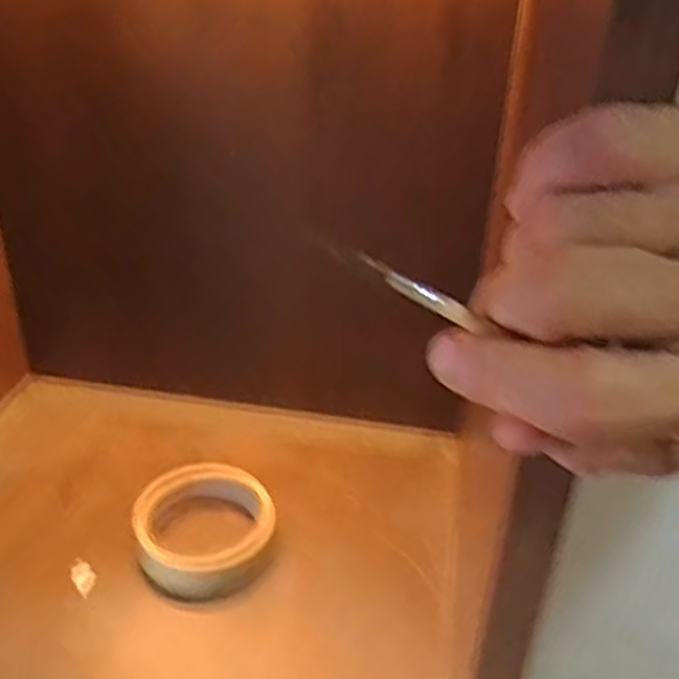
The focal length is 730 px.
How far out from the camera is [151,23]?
0.52 m

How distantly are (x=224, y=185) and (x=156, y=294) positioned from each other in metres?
0.12

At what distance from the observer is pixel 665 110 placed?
0.554ft

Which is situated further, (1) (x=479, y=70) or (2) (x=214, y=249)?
(2) (x=214, y=249)

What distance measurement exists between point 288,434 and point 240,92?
28.5cm

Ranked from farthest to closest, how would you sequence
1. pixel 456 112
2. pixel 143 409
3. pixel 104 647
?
1. pixel 143 409
2. pixel 456 112
3. pixel 104 647

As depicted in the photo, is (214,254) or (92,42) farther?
(214,254)

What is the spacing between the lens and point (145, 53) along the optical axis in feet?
1.74

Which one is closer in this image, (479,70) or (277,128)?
(479,70)

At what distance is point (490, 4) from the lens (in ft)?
1.53

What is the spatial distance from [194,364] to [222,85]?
0.826 feet

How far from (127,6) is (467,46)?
0.784 ft

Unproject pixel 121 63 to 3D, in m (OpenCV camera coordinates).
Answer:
(-0.159, -0.203, 0.539)

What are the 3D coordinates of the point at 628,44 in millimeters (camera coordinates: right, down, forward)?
(74, -76, 184)

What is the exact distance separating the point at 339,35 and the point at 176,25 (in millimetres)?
116

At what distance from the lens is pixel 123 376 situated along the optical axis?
683mm

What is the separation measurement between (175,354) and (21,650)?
0.27 metres

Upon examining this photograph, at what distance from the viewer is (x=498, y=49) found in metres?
0.48

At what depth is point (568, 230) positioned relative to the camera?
0.568 feet

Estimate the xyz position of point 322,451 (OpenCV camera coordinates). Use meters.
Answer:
(-0.014, 0.092, 0.611)

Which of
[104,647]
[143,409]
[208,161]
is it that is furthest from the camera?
[143,409]

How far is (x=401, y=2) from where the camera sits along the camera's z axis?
0.48 metres

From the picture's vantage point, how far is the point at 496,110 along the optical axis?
0.51m
